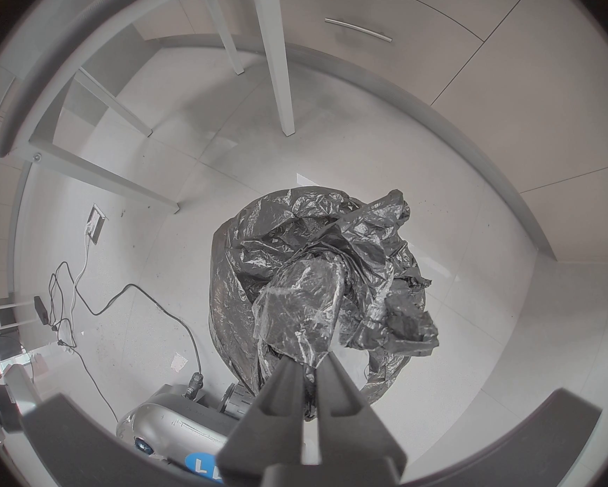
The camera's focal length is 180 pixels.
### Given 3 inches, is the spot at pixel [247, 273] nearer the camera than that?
no

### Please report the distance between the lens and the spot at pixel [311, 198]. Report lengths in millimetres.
149 millimetres

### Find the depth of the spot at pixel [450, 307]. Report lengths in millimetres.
419 millimetres

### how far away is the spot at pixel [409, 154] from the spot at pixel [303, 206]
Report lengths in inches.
18.6 inches

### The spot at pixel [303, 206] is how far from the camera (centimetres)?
15.0 centimetres

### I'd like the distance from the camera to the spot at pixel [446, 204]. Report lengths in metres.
0.435 metres

